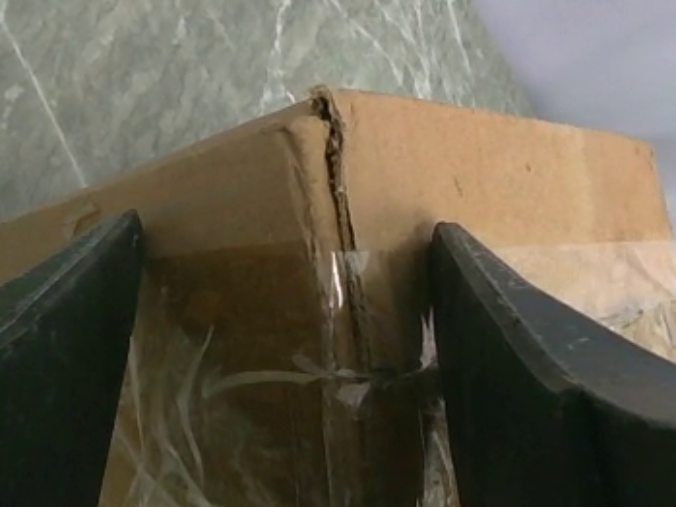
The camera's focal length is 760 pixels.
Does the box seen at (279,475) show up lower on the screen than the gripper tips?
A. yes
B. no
A.
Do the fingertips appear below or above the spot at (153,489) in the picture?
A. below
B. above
B.
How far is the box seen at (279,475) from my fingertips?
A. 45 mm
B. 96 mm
A.
